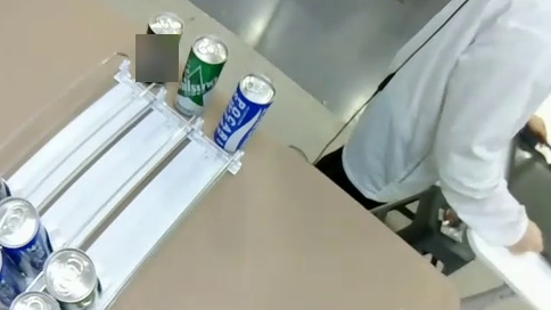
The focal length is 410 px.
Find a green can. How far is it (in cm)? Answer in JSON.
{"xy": [210, 54], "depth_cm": 52.3}
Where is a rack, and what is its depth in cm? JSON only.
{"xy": [110, 165], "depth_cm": 53.6}
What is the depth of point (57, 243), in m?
0.463
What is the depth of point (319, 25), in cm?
226.8
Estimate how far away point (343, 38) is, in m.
2.313
